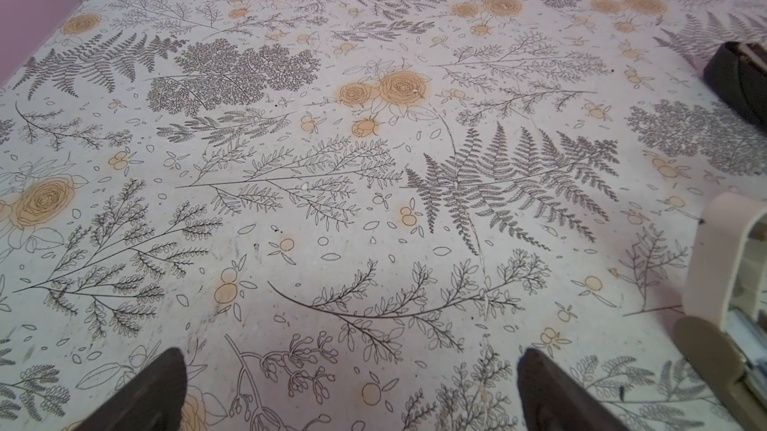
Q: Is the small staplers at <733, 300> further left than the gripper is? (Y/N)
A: N
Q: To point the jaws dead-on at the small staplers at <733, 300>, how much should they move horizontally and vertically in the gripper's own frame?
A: right by 17.0 cm, then down by 2.7 cm
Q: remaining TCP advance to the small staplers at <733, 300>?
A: 4.7 cm
